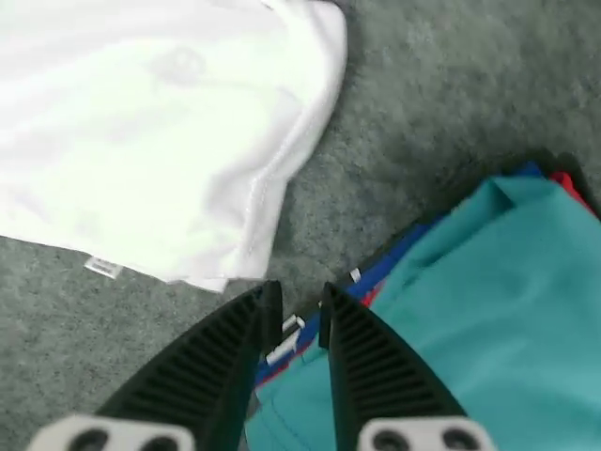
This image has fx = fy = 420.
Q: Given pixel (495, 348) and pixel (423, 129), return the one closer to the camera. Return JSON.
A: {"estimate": "pixel (495, 348)"}
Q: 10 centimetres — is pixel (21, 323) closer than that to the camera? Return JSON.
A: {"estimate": false}
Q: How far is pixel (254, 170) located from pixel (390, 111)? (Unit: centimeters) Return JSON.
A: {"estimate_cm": 6.8}
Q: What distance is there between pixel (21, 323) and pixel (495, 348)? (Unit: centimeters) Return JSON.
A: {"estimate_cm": 22.3}
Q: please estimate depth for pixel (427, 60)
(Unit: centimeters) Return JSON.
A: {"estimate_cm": 19.0}
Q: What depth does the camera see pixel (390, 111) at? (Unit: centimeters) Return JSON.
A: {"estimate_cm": 19.6}
